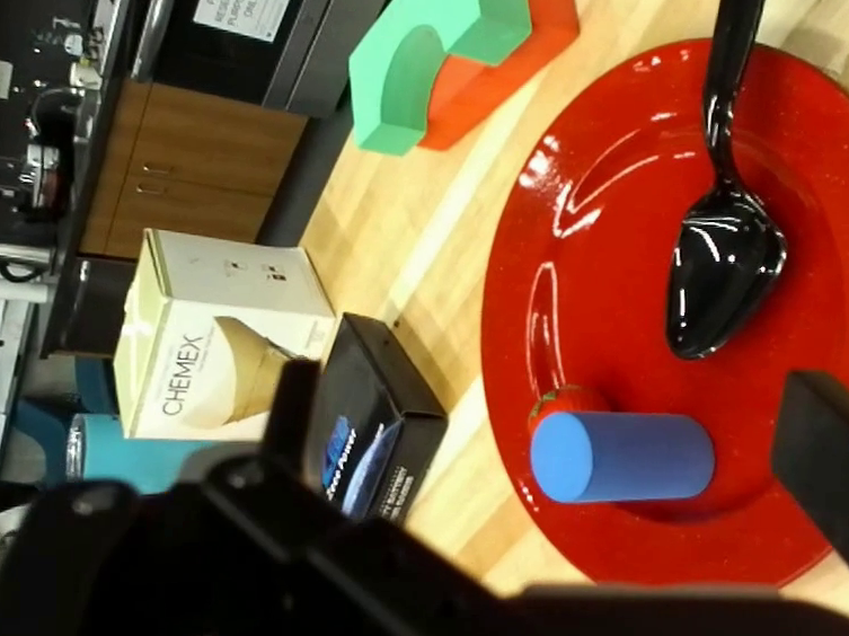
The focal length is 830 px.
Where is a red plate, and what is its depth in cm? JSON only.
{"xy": [611, 182], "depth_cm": 43.7}
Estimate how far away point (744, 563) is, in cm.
34.8
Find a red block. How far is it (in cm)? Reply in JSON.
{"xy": [476, 86], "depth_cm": 52.1}
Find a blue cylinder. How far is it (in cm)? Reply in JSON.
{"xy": [607, 456], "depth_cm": 35.3}
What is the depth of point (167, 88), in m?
3.022
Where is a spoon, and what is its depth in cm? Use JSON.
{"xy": [727, 266], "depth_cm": 35.2}
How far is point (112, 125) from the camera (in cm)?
307.4
